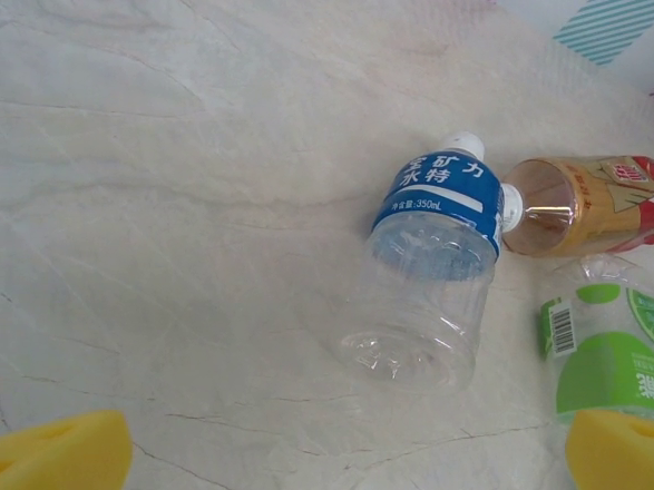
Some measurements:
Cutting a taut straight cable from the camera to each object, which object, the blue-labelled bottle at (409, 320) or the orange-gold bottle at (569, 206), gets the shorter cable? Return JSON. -> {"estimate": "the blue-labelled bottle"}
If x-coordinates increased from the right edge toward the left edge, would the blue-labelled bottle at (409, 320) have a lower x-coordinate than the orange-gold bottle at (569, 206)? Return JSON. -> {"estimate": "no"}
If I want a cropped picture showing the blue-labelled bottle at (409, 320) without the orange-gold bottle at (569, 206), should I cut from the right or left side? Return JSON. -> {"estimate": "right"}
Suppose the orange-gold bottle at (569, 206) and the blue-labelled bottle at (409, 320) traded spots. Would the orange-gold bottle at (569, 206) then be farther from the camera than the blue-labelled bottle at (409, 320)? Return JSON. -> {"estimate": "no"}
